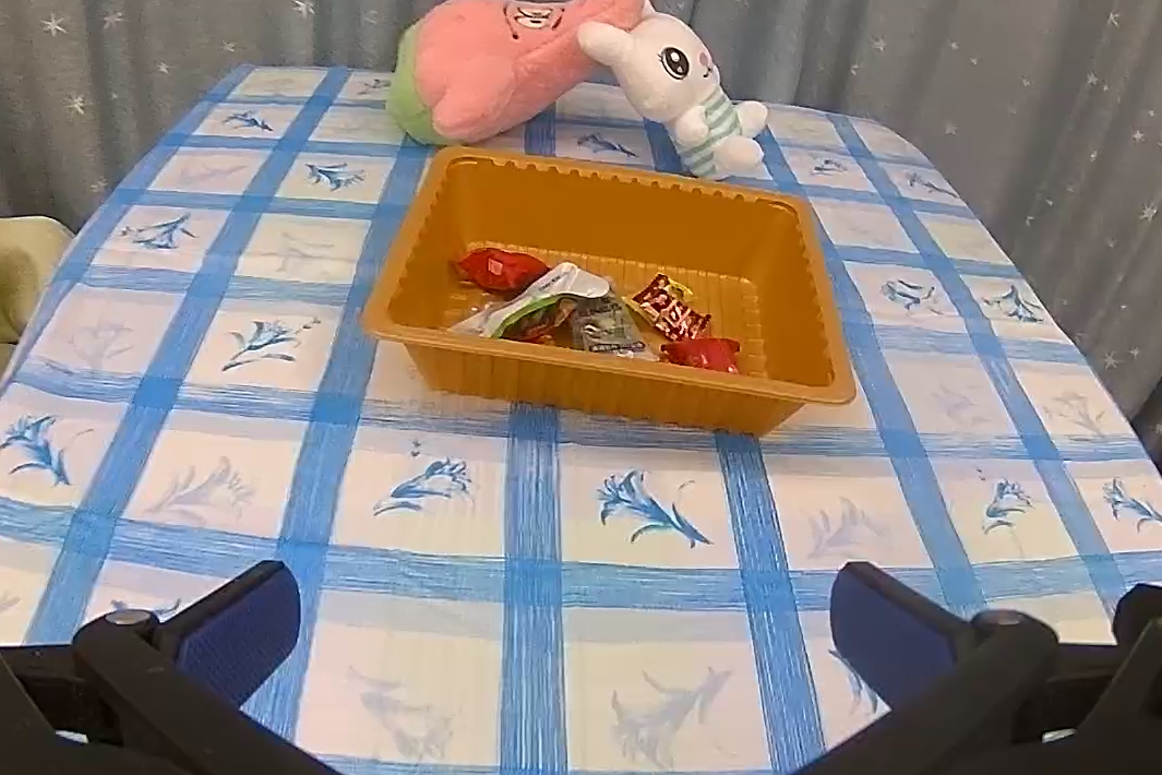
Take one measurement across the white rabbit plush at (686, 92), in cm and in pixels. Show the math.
True size ≈ 16.1 cm
Opposite edges: (631, 29), (755, 171)
Size in the image = √((755 − 631)² + (171 − 29)²) = 189 px
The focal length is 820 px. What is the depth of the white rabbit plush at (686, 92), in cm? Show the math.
Distance = focal length × true size / size in the image = 820 × 16.1 / 189 = 69.9 cm
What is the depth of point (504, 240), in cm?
59.2
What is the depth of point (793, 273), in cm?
53.3
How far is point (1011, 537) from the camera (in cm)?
43.4
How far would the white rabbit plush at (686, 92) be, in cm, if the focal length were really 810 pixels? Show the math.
Distance = focal length × true size / size in the image = 810 × 16.1 / 189 = 69.0 cm
